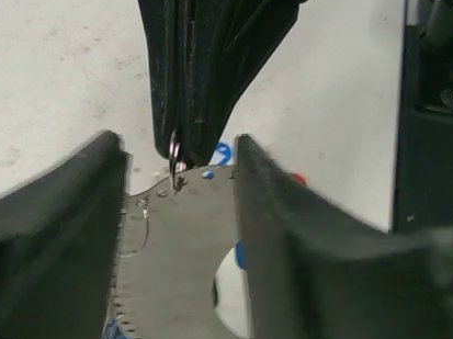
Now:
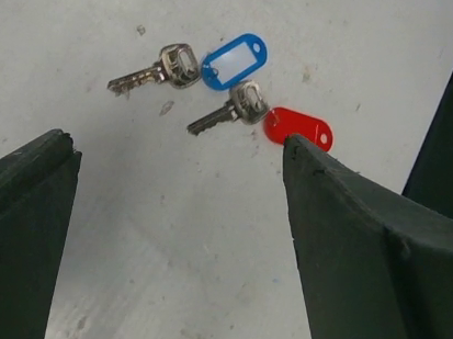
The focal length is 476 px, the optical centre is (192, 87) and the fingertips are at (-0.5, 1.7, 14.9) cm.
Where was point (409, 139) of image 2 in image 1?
[379, 161]
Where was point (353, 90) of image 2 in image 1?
[312, 146]
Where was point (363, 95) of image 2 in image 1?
[322, 147]
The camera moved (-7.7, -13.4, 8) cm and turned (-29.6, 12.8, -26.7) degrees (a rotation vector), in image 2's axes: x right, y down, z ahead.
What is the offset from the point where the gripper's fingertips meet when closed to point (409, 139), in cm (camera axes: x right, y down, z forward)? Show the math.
Match in image 1: (379, 161)
Lens distortion: small
Without the rotation = (379, 161) rotated by (29.6, -12.8, 26.7) degrees = (274, -31)
Disparity in y = -31 - 139 = -170 px
Pixels from centre = -31 - 87 = -118 px
Depth = (focal length × move down - pixels from centre × move ahead) / disparity = (476 × (-13.4) - (-118) × 8) / (-170) = (-6378.4 - (-944)) / (-170) = -5434.4 / (-170) = 32.0 cm
Right of the camera ≈ 14.7 cm
Down from the camera ≈ 3.6 cm
From the fingertips = (right, down, depth) - fingertips = (14.7, 3.6, 32.0) - (-0.5, 1.7, 14.9) = (15.2, 1.9, 17.1) cm
Between the fingers? no
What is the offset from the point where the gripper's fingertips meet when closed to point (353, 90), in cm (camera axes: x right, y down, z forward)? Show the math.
Match in image 1: (312, 146)
Lens distortion: small
Without the rotation = (312, 146) rotated by (29.6, -12.8, 26.7) degrees = (227, -75)
Disparity in y = -75 - 90 = -165 px
Pixels from centre = -75 - 87 = -162 px
Depth = (focal length × move down - pixels from centre × move ahead) / disparity = (476 × (-13.4) - (-162) × 8) / (-165) = (-6378.4 - (-1296)) / (-165) = -5082.4 / (-165) = 30.8 cm
Right of the camera = (x - centre x) × depth / focal length = (353 - 192) × 30.8 / 476 = 10.4 cm
Down from the camera = (y - centre y) × depth / focal length = (90 - 87) × 30.8 / 476 = 0.2 cm
From the fingertips = (right, down, depth) - fingertips = (10.4, 0.2, 30.8) - (-0.5, 1.7, 14.9) = (10.9, -1.5, 15.9) cm
Between the fingers? no
